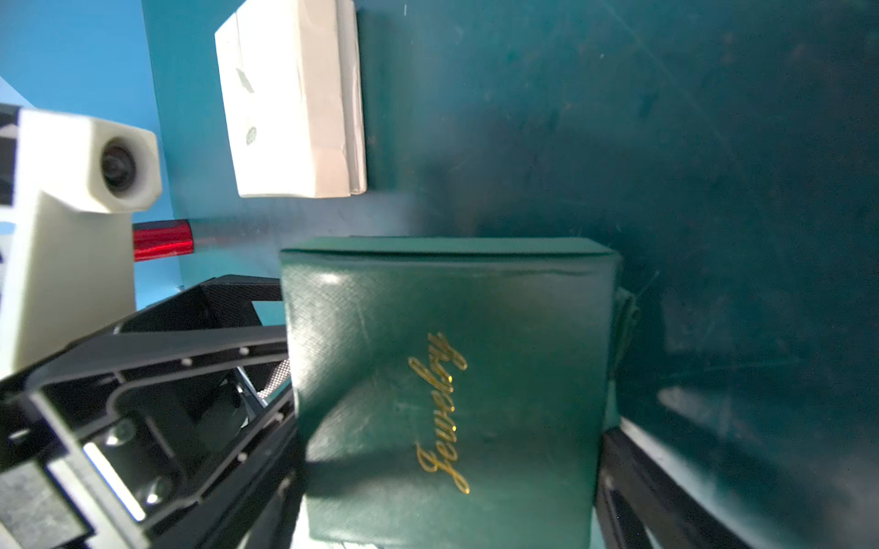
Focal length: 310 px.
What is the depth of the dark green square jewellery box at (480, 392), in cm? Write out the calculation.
Actual size ≈ 7.7 cm
Edge pixels: (297, 392), (607, 393)
Apparent size = √((607 − 297)² + (393 − 392)²) = 310 px
Distance = focal length × actual size ÷ apparent size = 310 × 7.7 ÷ 310 = 7.7 cm
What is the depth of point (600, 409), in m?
0.07
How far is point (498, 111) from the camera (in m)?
0.11
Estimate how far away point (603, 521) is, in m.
0.08
